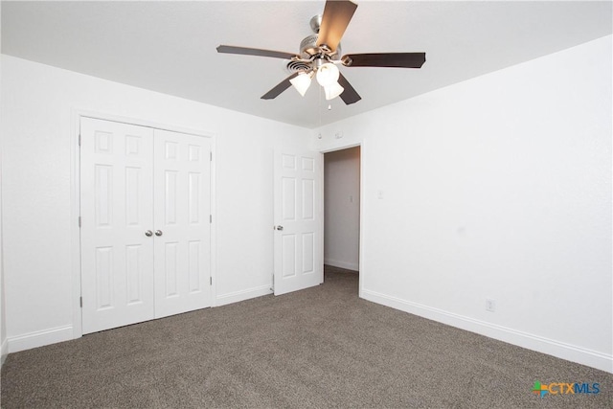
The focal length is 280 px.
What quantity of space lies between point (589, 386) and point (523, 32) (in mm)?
2517

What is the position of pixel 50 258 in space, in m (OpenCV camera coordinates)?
(-2.30, 0.48, 2.54)

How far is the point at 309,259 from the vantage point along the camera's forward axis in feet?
14.0

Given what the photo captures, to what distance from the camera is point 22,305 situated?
2.42 metres

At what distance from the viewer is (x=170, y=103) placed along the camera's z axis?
10.5 ft

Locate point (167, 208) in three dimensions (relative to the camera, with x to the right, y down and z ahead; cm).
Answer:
(-157, 4, 318)

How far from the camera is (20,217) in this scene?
7.90ft

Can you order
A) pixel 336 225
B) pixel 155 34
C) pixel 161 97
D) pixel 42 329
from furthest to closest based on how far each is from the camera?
1. pixel 336 225
2. pixel 161 97
3. pixel 42 329
4. pixel 155 34

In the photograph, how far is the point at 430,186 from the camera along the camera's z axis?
3.12 meters

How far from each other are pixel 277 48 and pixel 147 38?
97cm

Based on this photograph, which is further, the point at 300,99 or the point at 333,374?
the point at 300,99

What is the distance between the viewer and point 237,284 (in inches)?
145

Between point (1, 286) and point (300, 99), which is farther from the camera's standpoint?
point (300, 99)

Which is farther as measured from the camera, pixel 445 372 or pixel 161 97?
pixel 161 97

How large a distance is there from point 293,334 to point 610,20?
3410 mm

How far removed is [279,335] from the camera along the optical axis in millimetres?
2691

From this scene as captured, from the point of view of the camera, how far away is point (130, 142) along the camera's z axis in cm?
294

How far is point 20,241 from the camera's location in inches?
95.0

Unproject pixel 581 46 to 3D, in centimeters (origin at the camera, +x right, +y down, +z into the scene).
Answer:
(214, -123, 219)

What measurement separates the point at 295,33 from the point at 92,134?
219 centimetres

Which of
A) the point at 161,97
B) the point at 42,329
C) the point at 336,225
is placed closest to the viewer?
the point at 42,329

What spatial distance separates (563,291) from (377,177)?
207cm

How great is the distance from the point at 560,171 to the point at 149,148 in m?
3.85
